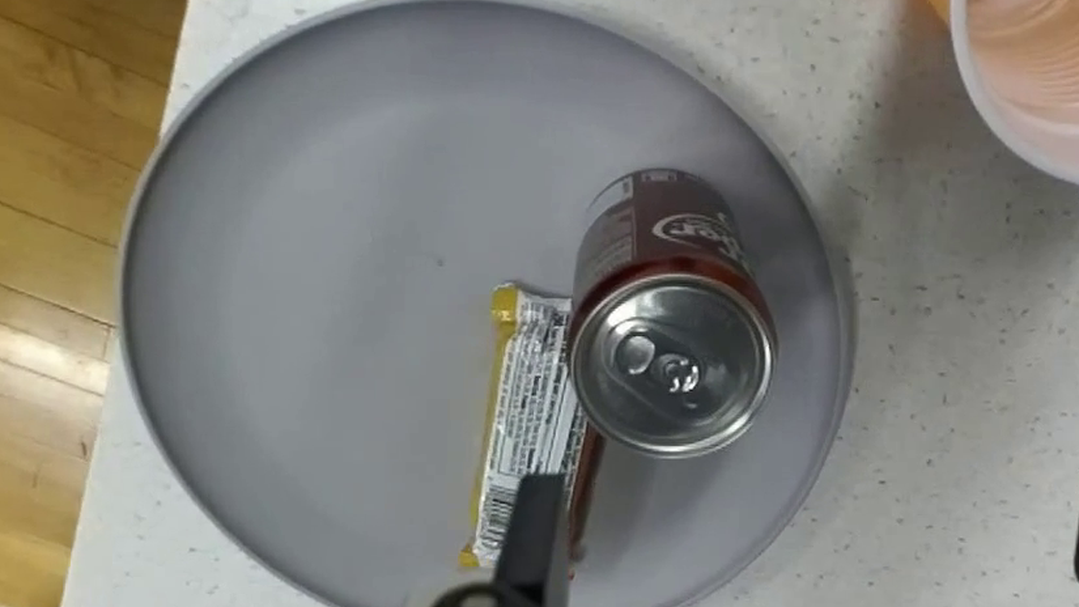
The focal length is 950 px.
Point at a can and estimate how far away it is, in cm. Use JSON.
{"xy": [672, 326], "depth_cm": 24.3}
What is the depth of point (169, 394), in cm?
36.3
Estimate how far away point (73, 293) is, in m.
1.290
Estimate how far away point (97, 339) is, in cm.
132.3
